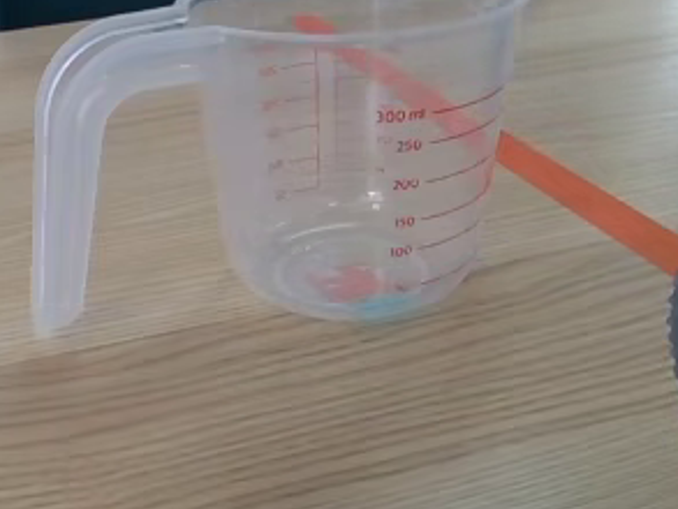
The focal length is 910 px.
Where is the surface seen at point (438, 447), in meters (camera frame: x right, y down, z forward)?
(0.023, 0.046, 0.219)

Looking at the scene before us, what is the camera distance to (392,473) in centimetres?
21.1

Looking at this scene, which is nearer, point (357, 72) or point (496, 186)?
point (357, 72)

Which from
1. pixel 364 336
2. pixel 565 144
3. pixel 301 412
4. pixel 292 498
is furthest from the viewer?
pixel 565 144

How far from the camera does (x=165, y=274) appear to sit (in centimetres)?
29.4

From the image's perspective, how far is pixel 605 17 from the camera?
559 millimetres

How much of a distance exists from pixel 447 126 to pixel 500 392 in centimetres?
6.9

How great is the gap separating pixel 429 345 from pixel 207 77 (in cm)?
9.5

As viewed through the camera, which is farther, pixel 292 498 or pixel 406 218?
pixel 406 218

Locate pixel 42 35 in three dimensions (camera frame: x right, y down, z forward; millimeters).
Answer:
(-189, -140, 565)

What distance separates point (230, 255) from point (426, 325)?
0.062 meters

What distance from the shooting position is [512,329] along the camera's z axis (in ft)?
0.866

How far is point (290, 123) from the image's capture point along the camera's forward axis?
9.00 inches

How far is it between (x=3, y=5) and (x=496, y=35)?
0.507 metres

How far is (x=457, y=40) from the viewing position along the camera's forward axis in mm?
220

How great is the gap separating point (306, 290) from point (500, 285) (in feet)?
0.204

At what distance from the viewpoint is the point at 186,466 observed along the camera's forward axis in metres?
0.212

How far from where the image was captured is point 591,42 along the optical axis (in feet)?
1.692

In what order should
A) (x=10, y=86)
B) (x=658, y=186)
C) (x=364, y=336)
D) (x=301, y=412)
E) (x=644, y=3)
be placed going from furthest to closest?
(x=644, y=3) → (x=10, y=86) → (x=658, y=186) → (x=364, y=336) → (x=301, y=412)

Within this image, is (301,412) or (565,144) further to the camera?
(565,144)

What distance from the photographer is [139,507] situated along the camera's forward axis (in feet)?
0.654

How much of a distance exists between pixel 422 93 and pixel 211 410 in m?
0.094

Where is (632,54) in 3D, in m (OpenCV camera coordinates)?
(0.151, -0.104, 0.496)
